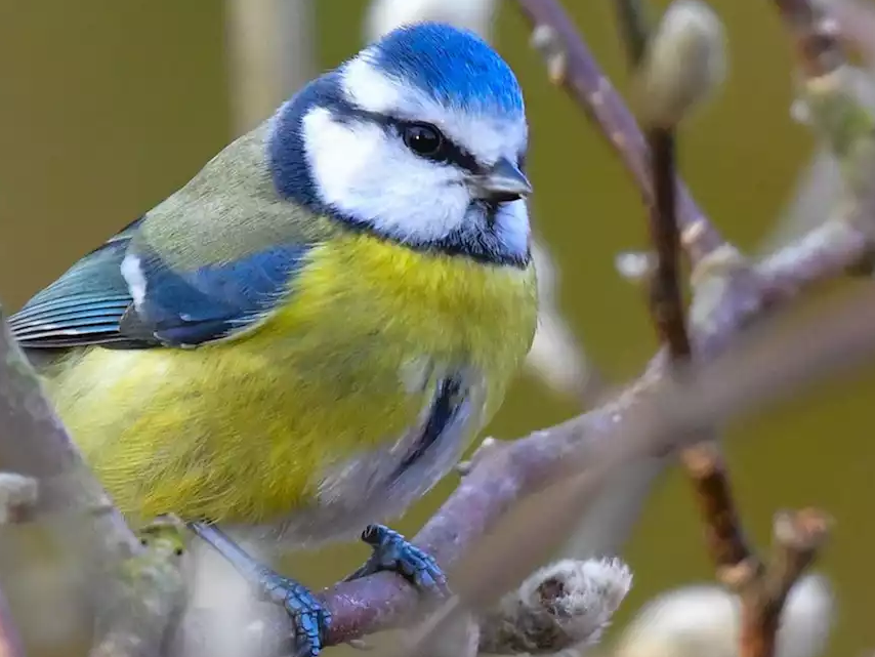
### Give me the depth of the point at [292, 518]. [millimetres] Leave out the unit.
256

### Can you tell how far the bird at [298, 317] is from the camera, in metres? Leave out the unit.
0.254

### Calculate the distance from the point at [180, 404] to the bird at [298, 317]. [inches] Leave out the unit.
0.7

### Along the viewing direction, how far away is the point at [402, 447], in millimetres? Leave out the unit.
253

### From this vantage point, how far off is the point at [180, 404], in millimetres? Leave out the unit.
254

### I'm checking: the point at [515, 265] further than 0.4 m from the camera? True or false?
False

